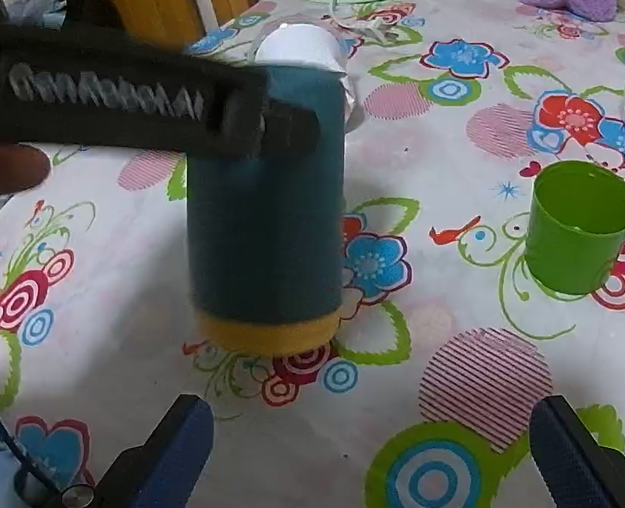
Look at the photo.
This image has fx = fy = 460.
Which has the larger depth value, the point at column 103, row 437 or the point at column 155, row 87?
The point at column 103, row 437 is further away.
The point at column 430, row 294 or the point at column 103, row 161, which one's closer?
The point at column 430, row 294.
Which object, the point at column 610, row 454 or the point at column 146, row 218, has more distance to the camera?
The point at column 146, row 218 is farther.
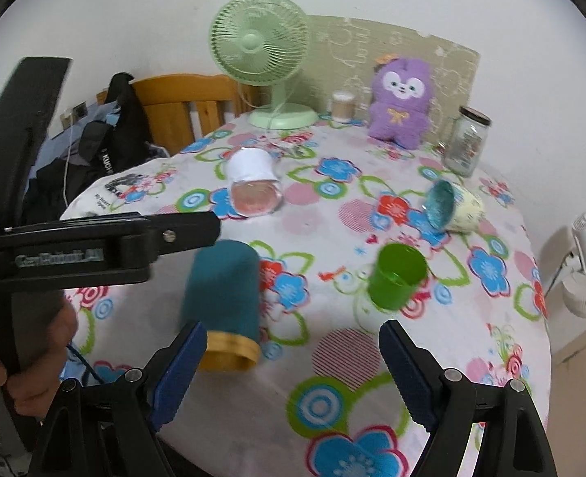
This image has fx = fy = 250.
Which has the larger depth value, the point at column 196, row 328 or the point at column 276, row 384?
The point at column 276, row 384 is further away.
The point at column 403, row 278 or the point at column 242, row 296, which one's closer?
The point at column 242, row 296.
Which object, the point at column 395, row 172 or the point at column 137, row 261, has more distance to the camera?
The point at column 395, row 172 is farther.
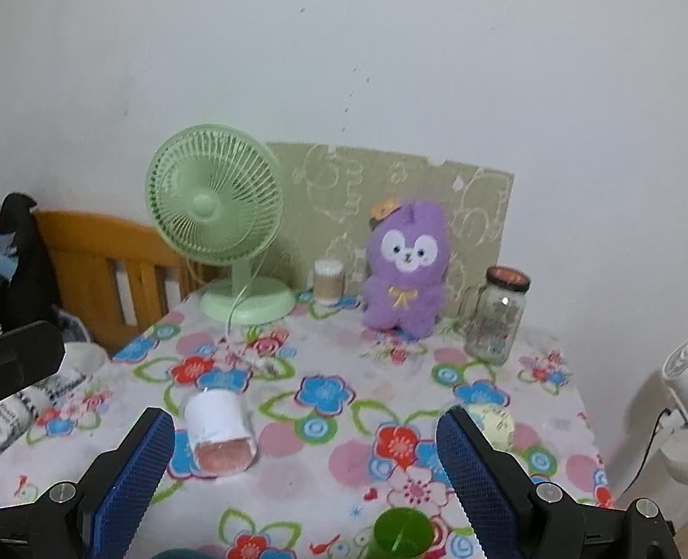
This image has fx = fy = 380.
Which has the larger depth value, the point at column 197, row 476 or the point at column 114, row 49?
The point at column 114, row 49 is further away.
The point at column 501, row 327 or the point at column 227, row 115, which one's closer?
The point at column 501, row 327.
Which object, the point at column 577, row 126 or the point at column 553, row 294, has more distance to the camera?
The point at column 553, row 294 is farther.
